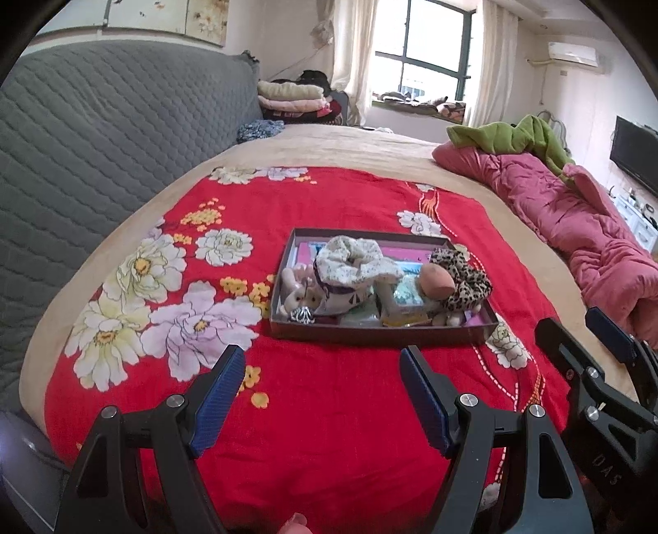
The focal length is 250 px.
Q1. For this image, determine the depth of the spot at pixel 404,424. Round it.
A1. ~23cm.

Q2. If I'm looking through this camera, how far away is the small plush toy at 297,294? Round it.
A2. ~31cm.

Q3. Between the cream floral scrunchie at 353,258 and the spot at pixel 238,123, which is nearer the lens?
A3. The cream floral scrunchie at 353,258.

Q4. What is the distance between the camera and the peach makeup sponge at 438,279? Round it.
A4. ~28cm.

Q5. How far is the shallow brown box at 370,330 from me, looking through this camera? Round it.
A5. ~28cm.

Q6. Say the depth of the red floral blanket at 329,410. Round it.
A6. ~24cm.

